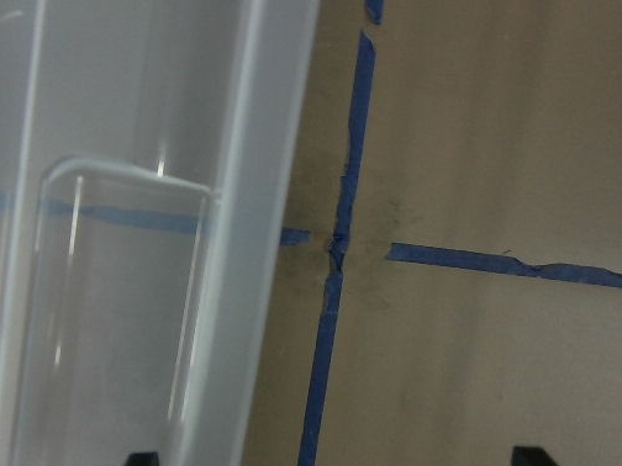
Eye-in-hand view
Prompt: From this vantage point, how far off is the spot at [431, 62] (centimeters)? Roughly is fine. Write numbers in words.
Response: Thirty-one centimetres

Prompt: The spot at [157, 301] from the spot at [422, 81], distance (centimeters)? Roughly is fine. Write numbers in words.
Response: Nineteen centimetres

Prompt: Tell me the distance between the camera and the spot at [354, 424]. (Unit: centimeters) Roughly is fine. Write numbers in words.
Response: Thirty-three centimetres

